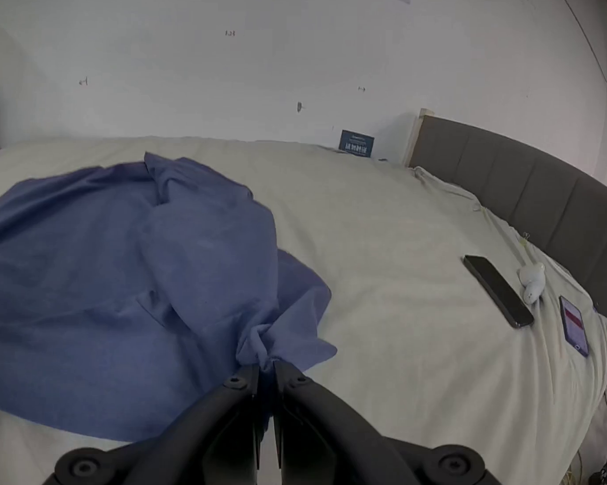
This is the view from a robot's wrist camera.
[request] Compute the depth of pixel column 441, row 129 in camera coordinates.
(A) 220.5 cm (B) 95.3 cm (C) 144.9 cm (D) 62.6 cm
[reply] (B)
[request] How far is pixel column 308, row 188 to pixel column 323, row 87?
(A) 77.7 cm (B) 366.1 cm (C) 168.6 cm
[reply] (A)
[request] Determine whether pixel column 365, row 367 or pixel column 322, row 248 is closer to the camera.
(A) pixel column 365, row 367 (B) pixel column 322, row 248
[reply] (A)
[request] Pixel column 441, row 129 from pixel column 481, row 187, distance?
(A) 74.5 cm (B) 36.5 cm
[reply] (B)
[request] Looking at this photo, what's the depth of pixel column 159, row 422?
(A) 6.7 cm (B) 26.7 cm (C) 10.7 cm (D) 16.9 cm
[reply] (C)
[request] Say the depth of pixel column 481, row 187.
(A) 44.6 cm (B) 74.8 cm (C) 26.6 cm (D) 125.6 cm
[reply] (B)
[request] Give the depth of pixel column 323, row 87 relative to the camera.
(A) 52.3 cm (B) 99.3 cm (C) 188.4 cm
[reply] (B)
